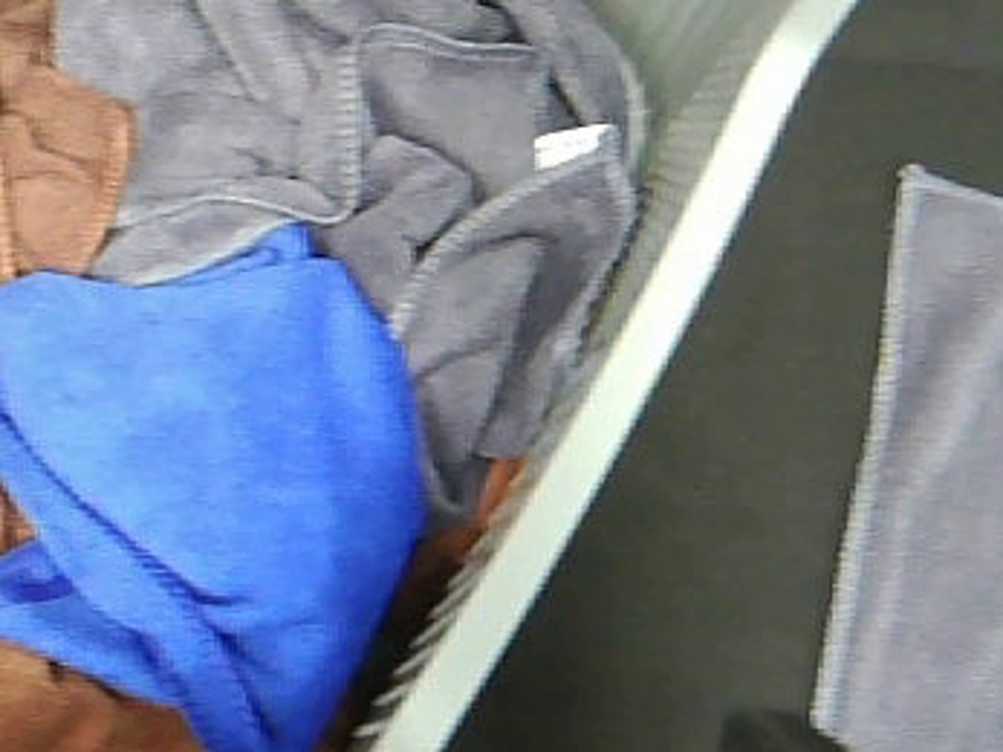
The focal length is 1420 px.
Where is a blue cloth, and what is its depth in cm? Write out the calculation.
Pixel: (200, 435)
Endpoints: (63, 664), (301, 230)
Size in pixels = sqrt((301 - 63)^2 + (664 - 230)^2) = 495 px
True size ≈ 14.4 cm
Depth = focal length * true size / size in pixels = 1420 * 14.4 / 495 = 41.3 cm
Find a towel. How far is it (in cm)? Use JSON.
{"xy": [342, 56], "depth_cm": 42.7}
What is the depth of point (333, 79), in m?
0.428
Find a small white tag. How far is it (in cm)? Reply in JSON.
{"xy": [562, 146], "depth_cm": 43.0}
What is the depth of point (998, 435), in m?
0.474
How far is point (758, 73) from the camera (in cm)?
32.8
